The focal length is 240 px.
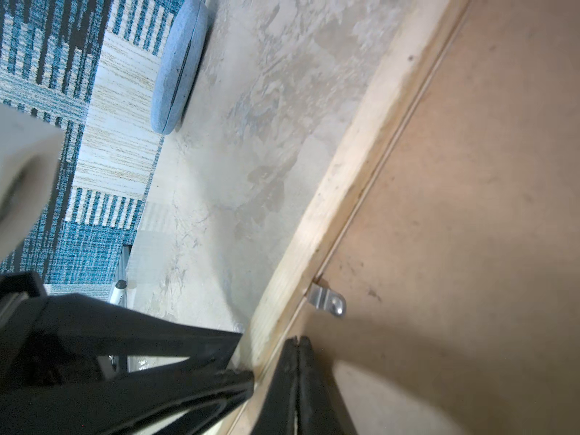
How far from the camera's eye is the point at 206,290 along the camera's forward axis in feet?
0.674

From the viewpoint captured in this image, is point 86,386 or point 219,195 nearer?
point 86,386

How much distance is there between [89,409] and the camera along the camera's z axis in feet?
0.255

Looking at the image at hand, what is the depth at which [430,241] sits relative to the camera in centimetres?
7.4

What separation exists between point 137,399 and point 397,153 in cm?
11.9

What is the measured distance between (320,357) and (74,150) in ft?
1.739

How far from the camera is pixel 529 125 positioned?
5.9cm

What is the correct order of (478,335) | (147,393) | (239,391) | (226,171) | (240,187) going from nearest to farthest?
(478,335), (147,393), (239,391), (240,187), (226,171)

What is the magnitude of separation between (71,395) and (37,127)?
75 millimetres

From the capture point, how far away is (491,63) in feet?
0.217

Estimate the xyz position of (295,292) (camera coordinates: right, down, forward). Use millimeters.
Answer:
(3, 31, 108)

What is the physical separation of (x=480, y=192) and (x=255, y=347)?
10.6 cm

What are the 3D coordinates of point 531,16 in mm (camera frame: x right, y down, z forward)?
(63, -49, 61)

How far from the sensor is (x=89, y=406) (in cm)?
7.8

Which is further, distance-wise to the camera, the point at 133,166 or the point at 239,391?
the point at 133,166

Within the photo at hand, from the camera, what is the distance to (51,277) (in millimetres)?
510

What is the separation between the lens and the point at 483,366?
6.3 centimetres

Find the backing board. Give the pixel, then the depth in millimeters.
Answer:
(519, 188), 59 millimeters
